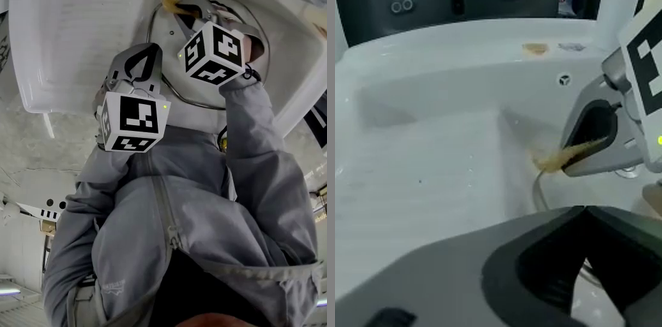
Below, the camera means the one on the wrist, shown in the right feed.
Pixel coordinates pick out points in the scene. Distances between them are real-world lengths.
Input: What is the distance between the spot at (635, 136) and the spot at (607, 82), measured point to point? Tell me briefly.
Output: Around 0.060 m.
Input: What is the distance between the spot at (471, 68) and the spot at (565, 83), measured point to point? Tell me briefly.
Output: Around 0.129 m.
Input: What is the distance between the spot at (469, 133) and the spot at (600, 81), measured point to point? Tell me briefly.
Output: Around 0.151 m.
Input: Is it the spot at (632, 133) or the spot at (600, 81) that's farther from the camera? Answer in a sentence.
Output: The spot at (600, 81) lies farther out.
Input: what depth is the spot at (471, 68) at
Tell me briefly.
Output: 0.216 m from the camera.
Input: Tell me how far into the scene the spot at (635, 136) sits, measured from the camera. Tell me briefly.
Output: 0.107 m.
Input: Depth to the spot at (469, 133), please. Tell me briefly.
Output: About 0.213 m.
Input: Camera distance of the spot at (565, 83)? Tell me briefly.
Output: 0.229 m.
